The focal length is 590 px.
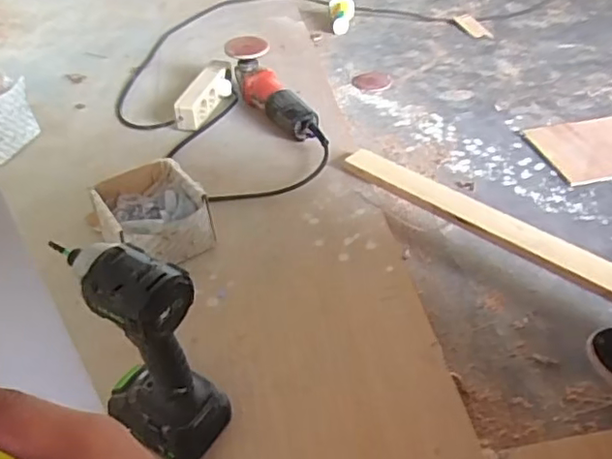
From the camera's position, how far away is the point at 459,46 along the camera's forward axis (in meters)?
1.519

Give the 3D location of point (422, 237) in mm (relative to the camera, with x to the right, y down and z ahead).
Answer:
(188, 13, 954)

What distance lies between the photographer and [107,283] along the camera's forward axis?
488 millimetres

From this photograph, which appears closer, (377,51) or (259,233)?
(259,233)

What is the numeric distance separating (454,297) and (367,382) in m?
0.238

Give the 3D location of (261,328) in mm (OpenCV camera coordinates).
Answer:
(-55, 123, 734)

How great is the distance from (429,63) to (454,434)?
105.7 cm

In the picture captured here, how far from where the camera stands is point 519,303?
84.0 centimetres

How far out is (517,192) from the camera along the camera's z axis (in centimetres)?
104.5

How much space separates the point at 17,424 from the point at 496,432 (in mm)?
604

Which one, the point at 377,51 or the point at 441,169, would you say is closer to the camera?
the point at 441,169

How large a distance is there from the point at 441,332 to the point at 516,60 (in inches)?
35.81

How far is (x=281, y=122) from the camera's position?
3.501 feet

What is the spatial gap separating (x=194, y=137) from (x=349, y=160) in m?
0.302

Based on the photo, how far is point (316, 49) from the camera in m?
1.499

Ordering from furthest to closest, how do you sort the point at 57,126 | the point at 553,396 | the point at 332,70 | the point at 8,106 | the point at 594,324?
1. the point at 332,70
2. the point at 57,126
3. the point at 8,106
4. the point at 594,324
5. the point at 553,396

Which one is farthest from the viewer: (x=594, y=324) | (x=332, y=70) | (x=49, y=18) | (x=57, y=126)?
(x=49, y=18)

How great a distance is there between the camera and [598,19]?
1.612m

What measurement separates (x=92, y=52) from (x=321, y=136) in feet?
2.479

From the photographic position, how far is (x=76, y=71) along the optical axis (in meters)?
1.375

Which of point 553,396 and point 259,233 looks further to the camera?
point 259,233

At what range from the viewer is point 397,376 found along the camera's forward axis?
2.225 ft

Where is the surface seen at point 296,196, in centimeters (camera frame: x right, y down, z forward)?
(-1.4, -5.3, 93.0)
